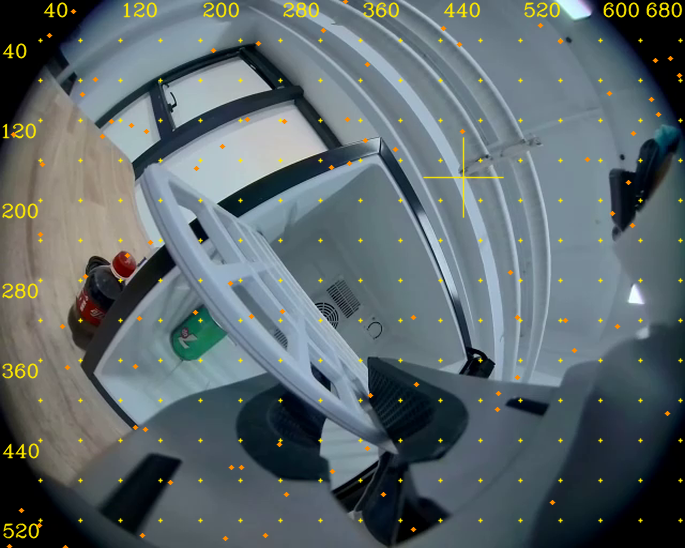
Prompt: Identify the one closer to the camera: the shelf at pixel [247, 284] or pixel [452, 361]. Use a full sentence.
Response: Comparing the shelf at pixel [247, 284] and pixel [452, 361], the smaller distance from the camera belongs to the shelf at pixel [247, 284].

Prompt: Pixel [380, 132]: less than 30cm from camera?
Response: No

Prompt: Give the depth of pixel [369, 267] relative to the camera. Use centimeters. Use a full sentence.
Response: Relative to the camera, pixel [369, 267] sits at a depth of 31.8cm.

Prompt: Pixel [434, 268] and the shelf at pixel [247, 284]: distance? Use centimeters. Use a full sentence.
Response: Measured in 3D, the distance from pixel [434, 268] to the shelf at pixel [247, 284] is 20.4cm.

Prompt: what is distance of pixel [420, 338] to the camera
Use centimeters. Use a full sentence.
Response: Pixel [420, 338] lies at roughly 32.5cm from the camera.

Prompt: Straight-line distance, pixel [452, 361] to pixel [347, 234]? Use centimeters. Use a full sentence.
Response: Taking depth into account, pixel [452, 361] and pixel [347, 234] are 32.0cm apart.

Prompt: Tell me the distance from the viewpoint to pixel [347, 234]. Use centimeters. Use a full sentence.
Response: The estimated depth of pixel [347, 234] from the camera is 30.4cm.

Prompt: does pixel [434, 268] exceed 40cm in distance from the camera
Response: No

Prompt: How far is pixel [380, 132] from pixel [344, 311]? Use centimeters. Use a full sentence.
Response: The vector from pixel [380, 132] to pixel [344, 311] has a length of 90.1cm.

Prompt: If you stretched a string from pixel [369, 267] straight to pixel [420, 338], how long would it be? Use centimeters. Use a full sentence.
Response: The estimated distance from pixel [420, 338] to pixel [369, 267] is 19.5cm.

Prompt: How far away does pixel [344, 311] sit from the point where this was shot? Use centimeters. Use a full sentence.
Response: Along the camera's viewing axis, pixel [344, 311] is 36.9cm out.

